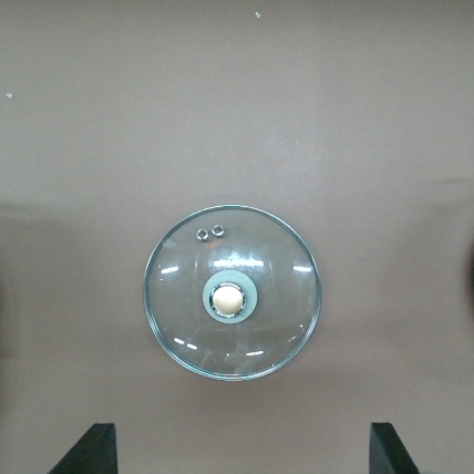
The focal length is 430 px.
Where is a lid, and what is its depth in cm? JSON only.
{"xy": [235, 292], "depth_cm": 52.5}
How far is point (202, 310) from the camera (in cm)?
58.4
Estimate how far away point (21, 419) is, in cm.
59.5
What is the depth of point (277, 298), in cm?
58.4
